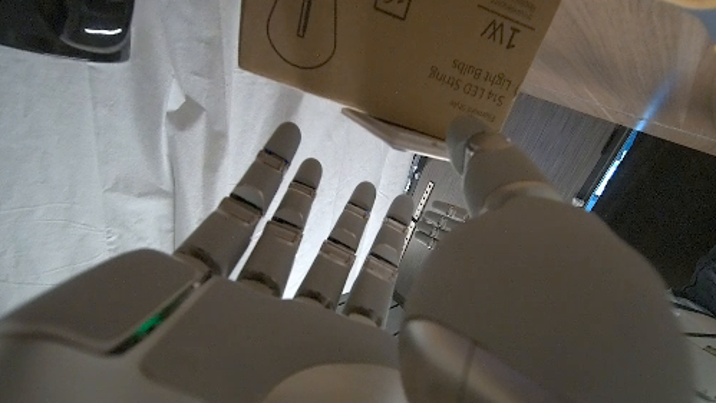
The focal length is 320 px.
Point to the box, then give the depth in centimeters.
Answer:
(395, 36), 16.7 centimeters

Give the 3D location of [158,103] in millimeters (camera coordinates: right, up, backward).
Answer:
(-355, 158, -571)

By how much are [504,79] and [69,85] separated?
2.032 ft

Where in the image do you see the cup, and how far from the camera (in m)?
(38, 9), 0.149 m

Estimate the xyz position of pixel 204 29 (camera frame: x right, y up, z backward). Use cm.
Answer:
(-27.6, 28.3, -58.6)

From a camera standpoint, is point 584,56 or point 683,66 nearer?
point 683,66

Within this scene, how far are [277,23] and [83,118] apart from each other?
1.789ft

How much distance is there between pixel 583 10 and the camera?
19.7cm

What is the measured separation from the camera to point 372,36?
6.54 inches

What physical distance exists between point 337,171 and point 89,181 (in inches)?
22.68

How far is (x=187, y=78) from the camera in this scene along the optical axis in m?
0.597

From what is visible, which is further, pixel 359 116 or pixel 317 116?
pixel 317 116

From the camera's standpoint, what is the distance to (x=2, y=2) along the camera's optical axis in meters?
0.145

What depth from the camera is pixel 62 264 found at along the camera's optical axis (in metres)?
0.572

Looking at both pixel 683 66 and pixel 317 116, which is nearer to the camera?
pixel 683 66

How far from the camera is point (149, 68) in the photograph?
0.546 metres

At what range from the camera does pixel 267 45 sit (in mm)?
164

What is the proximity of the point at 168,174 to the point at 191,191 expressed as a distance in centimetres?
5.1

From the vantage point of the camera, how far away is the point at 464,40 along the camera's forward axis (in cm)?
17.0
